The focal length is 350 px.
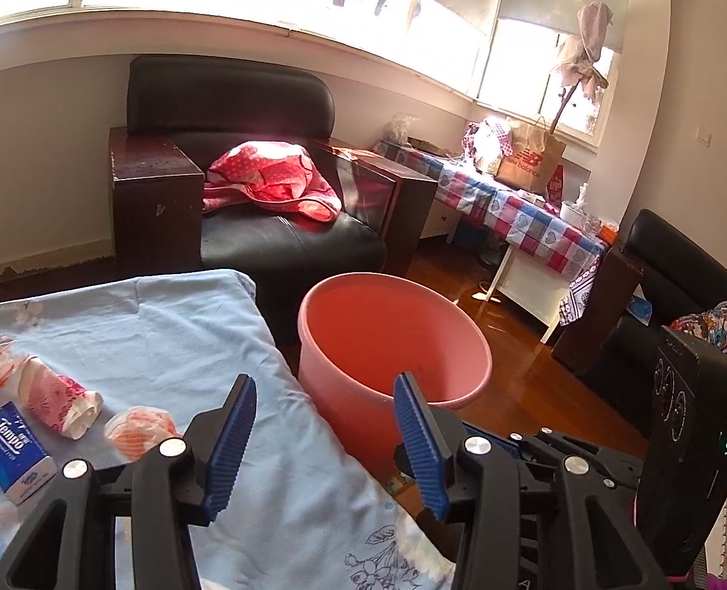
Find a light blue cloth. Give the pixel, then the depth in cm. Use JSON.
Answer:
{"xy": [151, 341], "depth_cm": 31.0}

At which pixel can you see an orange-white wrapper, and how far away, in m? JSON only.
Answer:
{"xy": [141, 426], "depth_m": 0.173}

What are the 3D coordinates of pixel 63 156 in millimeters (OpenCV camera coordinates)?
(-1023, -491, 792)

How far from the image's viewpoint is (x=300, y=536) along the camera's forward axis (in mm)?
201

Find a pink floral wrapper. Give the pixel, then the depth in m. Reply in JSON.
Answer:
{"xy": [53, 399], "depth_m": 0.182}

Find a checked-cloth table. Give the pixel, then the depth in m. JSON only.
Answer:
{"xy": [510, 206], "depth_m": 1.424}

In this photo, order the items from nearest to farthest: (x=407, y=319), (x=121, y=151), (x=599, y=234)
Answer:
(x=407, y=319), (x=121, y=151), (x=599, y=234)

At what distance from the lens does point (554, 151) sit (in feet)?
5.111

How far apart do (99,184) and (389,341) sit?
1.203 meters

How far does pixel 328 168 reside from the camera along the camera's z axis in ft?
3.798

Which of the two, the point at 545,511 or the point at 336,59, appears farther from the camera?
the point at 336,59

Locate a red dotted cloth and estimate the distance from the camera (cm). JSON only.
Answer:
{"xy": [269, 181], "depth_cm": 96.9}

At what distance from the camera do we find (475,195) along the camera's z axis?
5.042 feet

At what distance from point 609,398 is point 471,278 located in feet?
3.217

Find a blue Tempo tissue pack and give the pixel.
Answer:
[13,444]

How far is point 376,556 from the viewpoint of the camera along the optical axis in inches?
7.80

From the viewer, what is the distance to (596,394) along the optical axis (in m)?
1.243

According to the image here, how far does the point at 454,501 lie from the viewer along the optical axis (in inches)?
2.61

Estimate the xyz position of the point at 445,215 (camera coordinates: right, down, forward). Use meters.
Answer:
(0.487, -0.466, 1.972)

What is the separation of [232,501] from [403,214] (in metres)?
0.924

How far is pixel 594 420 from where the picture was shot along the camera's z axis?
1102 millimetres

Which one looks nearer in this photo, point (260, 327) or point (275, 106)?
point (260, 327)

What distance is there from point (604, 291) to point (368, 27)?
1.641 meters
